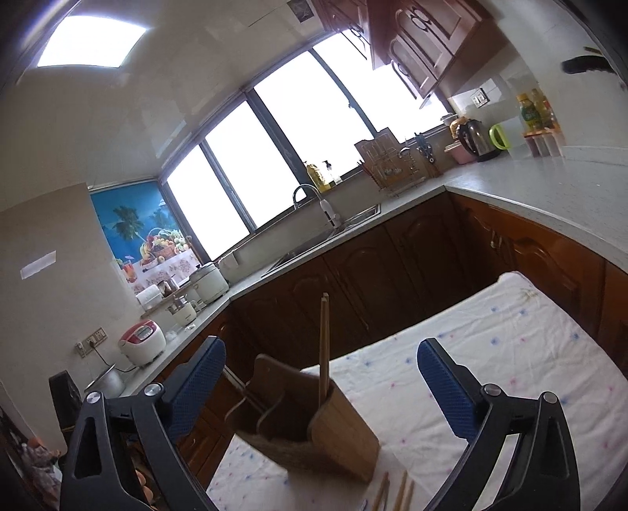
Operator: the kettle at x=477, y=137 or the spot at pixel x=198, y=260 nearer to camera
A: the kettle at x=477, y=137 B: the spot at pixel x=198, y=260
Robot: A: the kettle at x=477, y=137
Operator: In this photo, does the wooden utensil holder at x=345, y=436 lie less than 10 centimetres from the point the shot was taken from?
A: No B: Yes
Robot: A: No
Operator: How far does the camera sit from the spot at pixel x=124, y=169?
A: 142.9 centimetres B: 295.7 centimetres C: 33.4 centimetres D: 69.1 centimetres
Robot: A: 142.9 centimetres
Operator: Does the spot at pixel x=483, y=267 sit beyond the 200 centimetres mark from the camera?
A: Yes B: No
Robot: B: No
